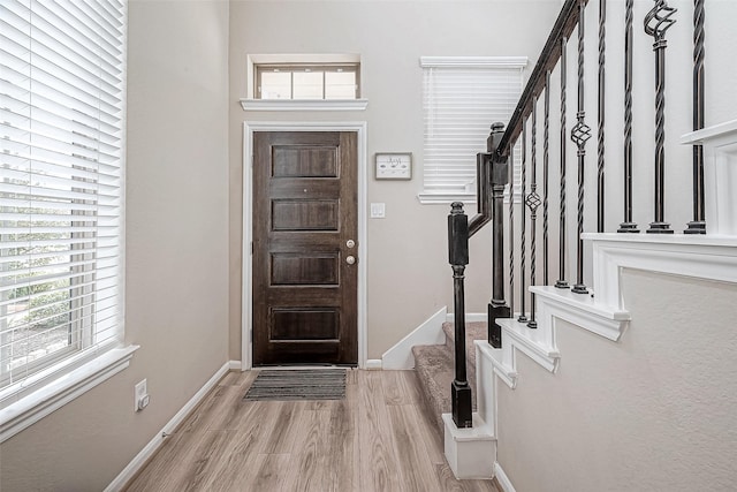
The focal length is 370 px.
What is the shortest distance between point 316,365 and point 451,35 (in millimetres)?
2869

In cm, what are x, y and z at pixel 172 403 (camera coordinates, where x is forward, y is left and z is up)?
(202, 107, -86)

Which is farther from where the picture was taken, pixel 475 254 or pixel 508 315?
pixel 475 254

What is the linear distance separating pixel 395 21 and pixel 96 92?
7.61 feet

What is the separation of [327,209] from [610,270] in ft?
7.53

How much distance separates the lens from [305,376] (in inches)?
111

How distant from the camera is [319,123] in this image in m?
2.96

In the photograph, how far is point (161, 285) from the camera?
1903mm

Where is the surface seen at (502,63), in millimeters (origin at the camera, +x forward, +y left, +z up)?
(2979, -1076, 1459)

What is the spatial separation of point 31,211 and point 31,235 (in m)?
0.08

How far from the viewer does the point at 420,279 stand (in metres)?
2.99

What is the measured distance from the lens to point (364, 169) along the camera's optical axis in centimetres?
297

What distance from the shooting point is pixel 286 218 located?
2990 millimetres

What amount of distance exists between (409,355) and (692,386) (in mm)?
2365

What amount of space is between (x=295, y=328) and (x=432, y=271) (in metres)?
1.20

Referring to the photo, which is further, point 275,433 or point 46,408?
point 275,433

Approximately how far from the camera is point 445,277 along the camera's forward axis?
2988 millimetres

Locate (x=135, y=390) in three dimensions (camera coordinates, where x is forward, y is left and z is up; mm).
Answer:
(1675, 1051, -649)

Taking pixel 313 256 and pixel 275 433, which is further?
pixel 313 256

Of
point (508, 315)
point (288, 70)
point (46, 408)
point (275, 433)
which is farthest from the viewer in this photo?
point (288, 70)

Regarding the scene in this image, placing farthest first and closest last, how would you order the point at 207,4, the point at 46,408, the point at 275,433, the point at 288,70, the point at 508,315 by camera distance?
the point at 288,70, the point at 207,4, the point at 275,433, the point at 508,315, the point at 46,408

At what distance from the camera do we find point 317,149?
2.98 metres

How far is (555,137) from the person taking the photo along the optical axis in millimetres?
3078
